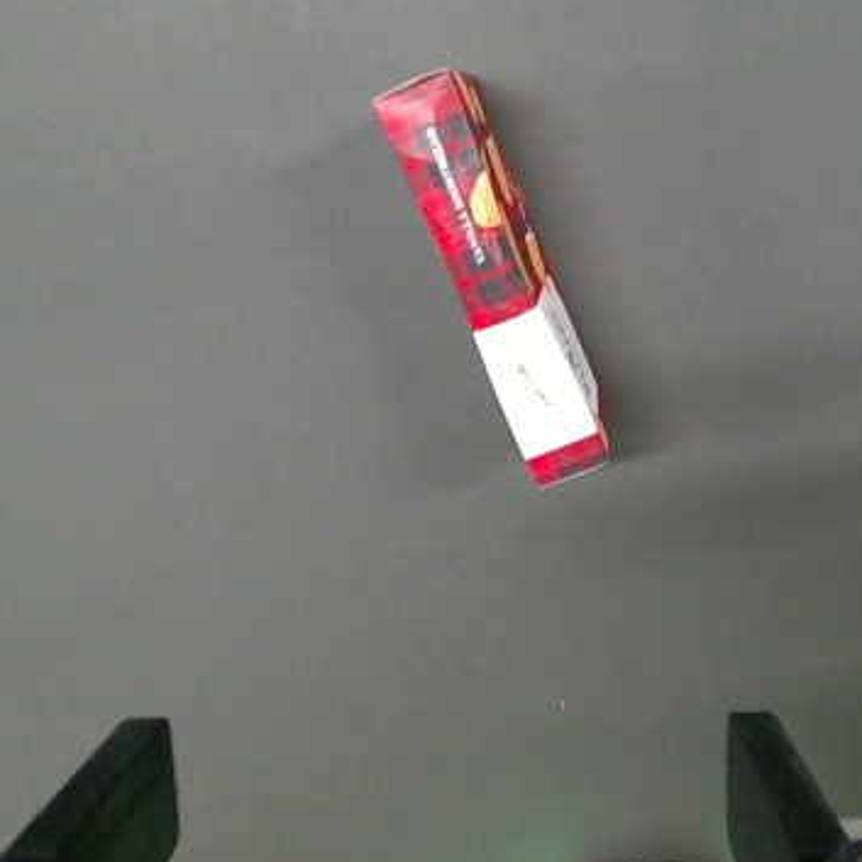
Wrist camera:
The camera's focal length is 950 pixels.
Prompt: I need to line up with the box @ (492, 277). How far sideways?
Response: 0.004 m right

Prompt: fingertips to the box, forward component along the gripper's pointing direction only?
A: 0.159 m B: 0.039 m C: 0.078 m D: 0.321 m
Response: D

